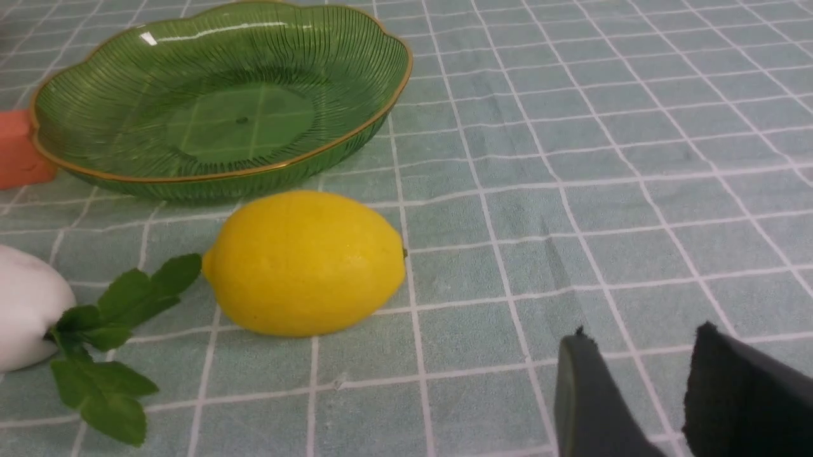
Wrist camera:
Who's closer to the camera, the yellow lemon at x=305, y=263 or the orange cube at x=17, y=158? The yellow lemon
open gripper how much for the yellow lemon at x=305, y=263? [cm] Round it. 9 centimeters
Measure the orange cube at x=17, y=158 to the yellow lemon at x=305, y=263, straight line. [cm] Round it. 25 centimeters
